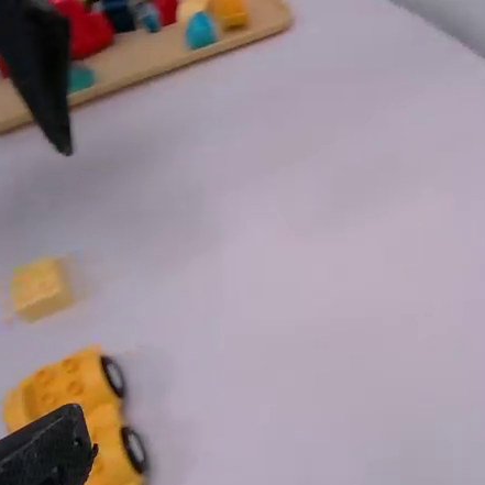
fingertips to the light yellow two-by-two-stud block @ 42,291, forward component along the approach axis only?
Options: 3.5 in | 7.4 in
7.4 in
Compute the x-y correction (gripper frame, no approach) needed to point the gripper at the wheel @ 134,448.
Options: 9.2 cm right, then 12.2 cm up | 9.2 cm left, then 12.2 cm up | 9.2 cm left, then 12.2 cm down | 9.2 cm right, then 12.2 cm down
9.2 cm left, then 12.2 cm down
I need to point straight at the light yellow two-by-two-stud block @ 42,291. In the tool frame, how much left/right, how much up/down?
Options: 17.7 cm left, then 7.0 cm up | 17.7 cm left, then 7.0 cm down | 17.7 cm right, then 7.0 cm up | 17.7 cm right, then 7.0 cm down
17.7 cm left, then 7.0 cm down
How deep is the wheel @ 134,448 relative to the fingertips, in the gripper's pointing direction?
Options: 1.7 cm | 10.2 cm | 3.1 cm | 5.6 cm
10.2 cm
